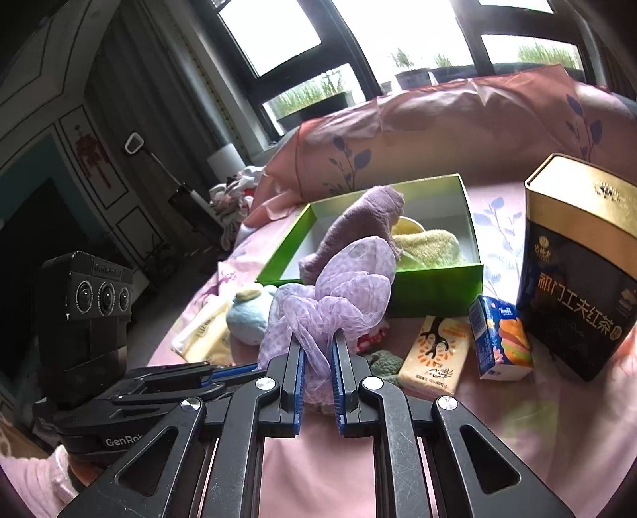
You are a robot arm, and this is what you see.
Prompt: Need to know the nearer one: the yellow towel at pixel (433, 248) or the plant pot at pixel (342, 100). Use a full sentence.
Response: Of the yellow towel at pixel (433, 248) and the plant pot at pixel (342, 100), the shallower in depth is the yellow towel.

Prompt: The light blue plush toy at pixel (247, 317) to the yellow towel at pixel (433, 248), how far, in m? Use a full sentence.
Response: As the crow flies, the light blue plush toy at pixel (247, 317) to the yellow towel at pixel (433, 248) is 0.213 meters.

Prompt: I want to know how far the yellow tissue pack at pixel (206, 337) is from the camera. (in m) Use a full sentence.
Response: Seen from the camera, the yellow tissue pack at pixel (206, 337) lies at a depth of 0.302 meters.

